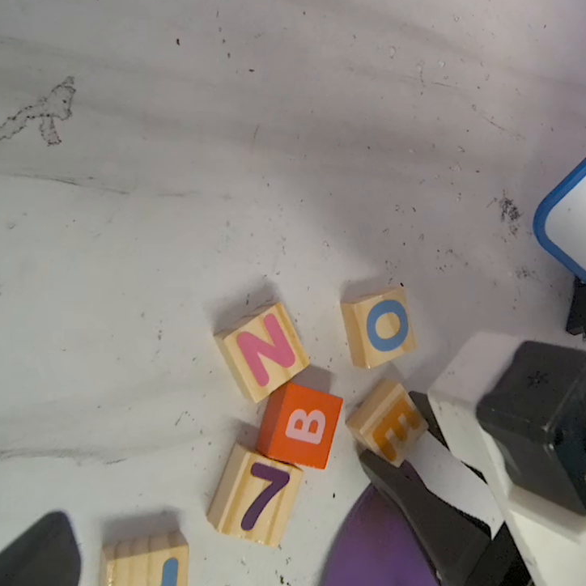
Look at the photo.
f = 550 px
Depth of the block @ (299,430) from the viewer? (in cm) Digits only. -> 23.4
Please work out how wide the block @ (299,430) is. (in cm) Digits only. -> 3.2
